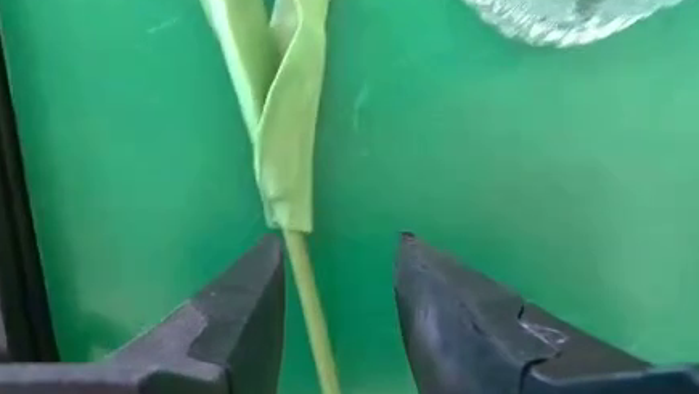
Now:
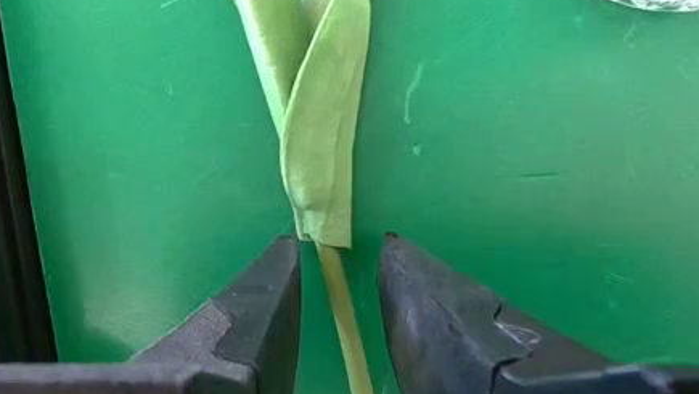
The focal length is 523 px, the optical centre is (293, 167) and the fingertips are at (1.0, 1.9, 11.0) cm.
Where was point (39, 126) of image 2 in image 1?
[37, 133]
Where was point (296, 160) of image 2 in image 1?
[268, 160]
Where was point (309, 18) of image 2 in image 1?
[277, 44]
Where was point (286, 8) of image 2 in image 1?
[258, 36]
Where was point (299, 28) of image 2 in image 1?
[268, 52]
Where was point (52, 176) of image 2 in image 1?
[49, 178]
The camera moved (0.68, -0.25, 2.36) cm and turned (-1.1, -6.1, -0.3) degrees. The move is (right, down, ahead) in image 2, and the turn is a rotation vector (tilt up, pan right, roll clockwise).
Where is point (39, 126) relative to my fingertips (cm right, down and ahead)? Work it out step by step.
Match in image 1: (37, 133)
Lens distortion: small
With the camera's turn undone = (37, 133) rotated by (1.1, 6.1, 0.3) degrees = (103, 123)
Disparity in x = 103 - 39 = 64 px
Pixels from centre = 103 - 293 = -190 px
Depth = (focal length · move right - pixels from centre · move ahead) / disparity = (523 · 0.68 - (-190) · 2.36) / 64 = (355.64 - (-448.4)) / 64 = 804.04 / 64 = 12.6 cm
Right of the camera = (x - centre x) · depth / focal length = (39 - 293) · 12.6 / 523 = -6.1 cm
Down from the camera = (y - centre y) · depth / focal length = (126 - 167) · 12.6 / 523 = -1.0 cm
Offset = (right, down, depth) - fingertips = (-6.1, -1.0, 12.6) - (1.0, 1.9, 11.0) = (-7.1, -2.9, 1.6) cm
Is that point where the fingertips would close? no
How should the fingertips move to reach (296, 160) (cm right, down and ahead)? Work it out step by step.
Match in image 1: (268, 160)
Lens distortion: small
With the camera's turn undone = (268, 160) rotated by (1.1, 6.1, 0.3) degrees = (324, 150)
Disparity in x = 324 - 296 = 28 px
Pixels from centre = 324 - 293 = 31 px
Depth = (focal length · move right - pixels from centre · move ahead) / disparity = (523 · 0.68 - 31 · 2.36) / 28 = (355.64 - 73.16) / 28 = 282.48 / 28 = 10.1 cm
Right of the camera = (x - centre x) · depth / focal length = (296 - 293) · 10.1 / 523 = 0.1 cm
Down from the camera = (y - centre y) · depth / focal length = (160 - 167) · 10.1 / 523 = -0.1 cm
Offset = (right, down, depth) - fingertips = (0.1, -0.1, 10.1) - (1.0, 1.9, 11.0) = (-0.9, -2.0, -0.9) cm
Is that point where the fingertips would close? no
